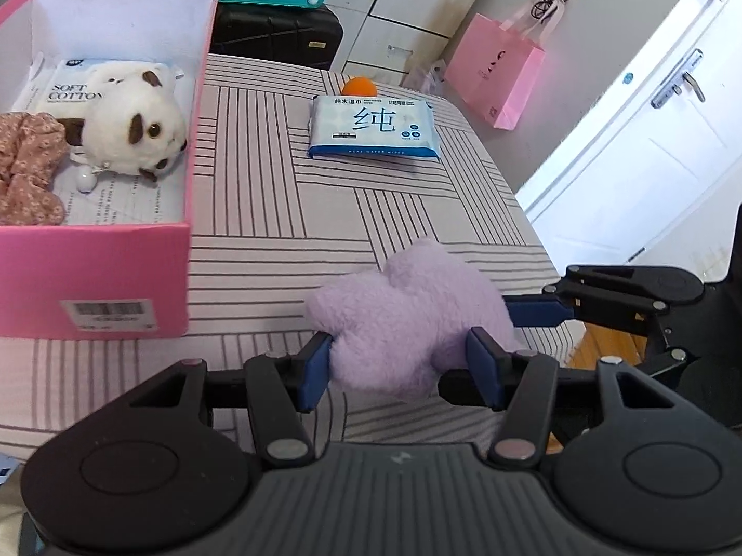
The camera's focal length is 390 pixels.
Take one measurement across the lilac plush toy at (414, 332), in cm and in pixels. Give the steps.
Actual span ~ 5.4 cm
Edge pixels: (384, 268), (437, 380)
Apparent span = sqrt((437 - 384)**2 + (380 - 268)**2) = 124 px
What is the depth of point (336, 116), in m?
0.36
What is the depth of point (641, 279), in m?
0.19
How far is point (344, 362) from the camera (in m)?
0.14
